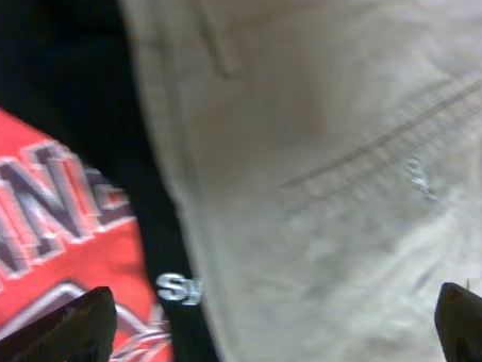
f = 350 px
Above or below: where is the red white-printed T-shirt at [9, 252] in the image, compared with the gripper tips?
In the image, the red white-printed T-shirt at [9, 252] is above the gripper tips.

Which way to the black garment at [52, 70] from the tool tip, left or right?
Left, that's it.

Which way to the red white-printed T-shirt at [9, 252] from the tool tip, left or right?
Left, that's it.

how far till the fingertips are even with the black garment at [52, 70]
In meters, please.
0.064 m in the pointing direction.

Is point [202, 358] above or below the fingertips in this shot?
Point [202, 358] appears below the fingertips in the shot.

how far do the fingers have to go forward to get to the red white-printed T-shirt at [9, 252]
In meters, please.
0.040 m in the pointing direction.

